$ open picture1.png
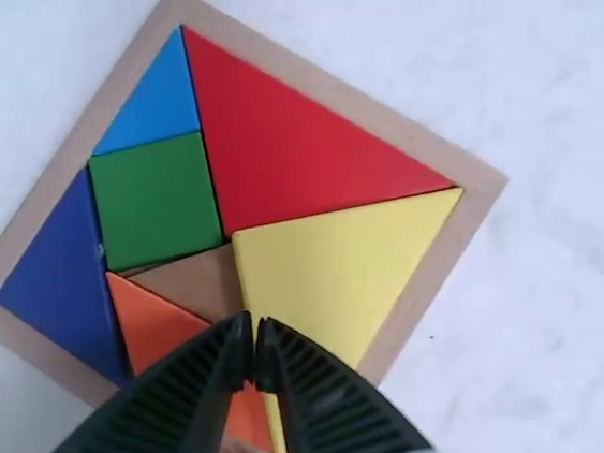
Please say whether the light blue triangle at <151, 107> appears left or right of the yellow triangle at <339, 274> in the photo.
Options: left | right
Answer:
left
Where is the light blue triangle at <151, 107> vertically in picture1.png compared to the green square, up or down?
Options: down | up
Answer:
up
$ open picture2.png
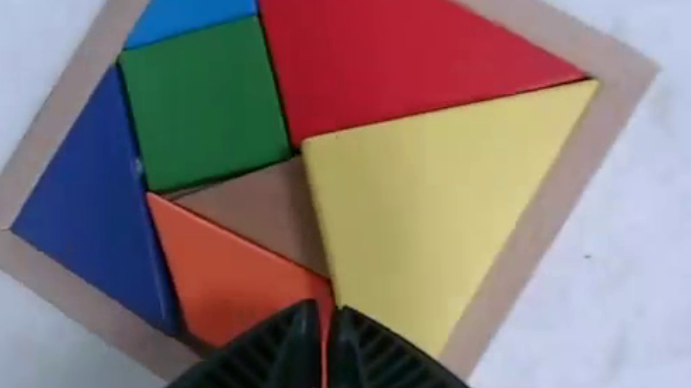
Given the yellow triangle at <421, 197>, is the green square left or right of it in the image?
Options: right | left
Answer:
left
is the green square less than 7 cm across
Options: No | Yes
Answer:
Yes
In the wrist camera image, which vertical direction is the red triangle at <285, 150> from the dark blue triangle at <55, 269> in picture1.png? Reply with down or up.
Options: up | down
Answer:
up
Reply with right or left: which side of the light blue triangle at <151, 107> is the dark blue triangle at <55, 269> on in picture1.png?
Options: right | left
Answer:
left
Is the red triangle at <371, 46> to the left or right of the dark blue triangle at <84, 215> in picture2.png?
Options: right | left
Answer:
right
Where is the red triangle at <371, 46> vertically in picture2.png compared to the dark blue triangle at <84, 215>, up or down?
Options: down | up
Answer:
up
